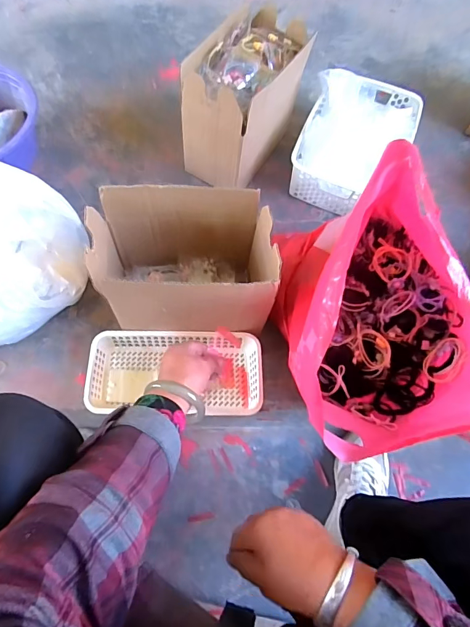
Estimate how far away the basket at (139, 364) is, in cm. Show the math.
Opposite edges: (85, 373), (262, 374)
True size ≈ 28.2 cm
Apparent size = √((262 - 85)² + (374 - 373)²) = 177 px
Focal length ≈ 390 px
Distance from the camera = focal length · true size / apparent size = 390 · 28.2 / 177 = 62.1 cm
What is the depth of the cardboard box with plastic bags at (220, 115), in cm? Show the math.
Opposite edges: (248, 4), (194, 177)
True size ≈ 35.1 cm
Apparent size = √((248 - 194)² + (177 - 4)²) = 181 px
Distance from the camera = focal length · true size / apparent size = 390 · 35.1 / 181 = 75.6 cm
